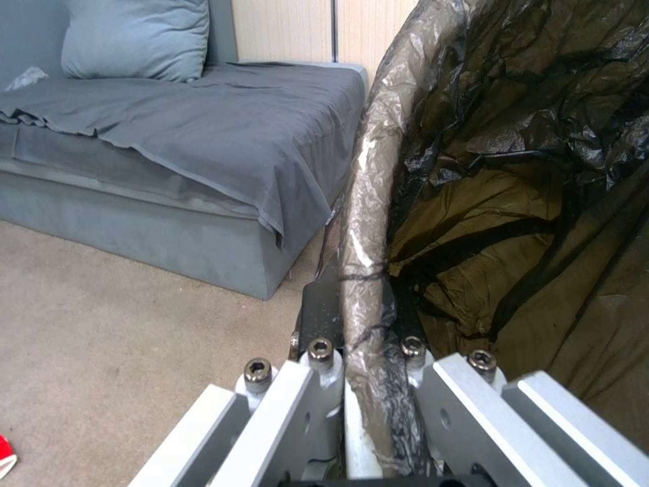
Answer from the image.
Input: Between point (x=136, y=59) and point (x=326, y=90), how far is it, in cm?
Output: 70.6 centimetres
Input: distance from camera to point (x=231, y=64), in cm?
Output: 131.0 centimetres
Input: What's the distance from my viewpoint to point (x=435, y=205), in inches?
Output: 7.6 inches
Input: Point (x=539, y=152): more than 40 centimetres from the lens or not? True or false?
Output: false
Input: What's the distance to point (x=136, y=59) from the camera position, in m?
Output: 1.160 metres
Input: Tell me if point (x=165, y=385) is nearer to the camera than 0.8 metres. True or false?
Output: true
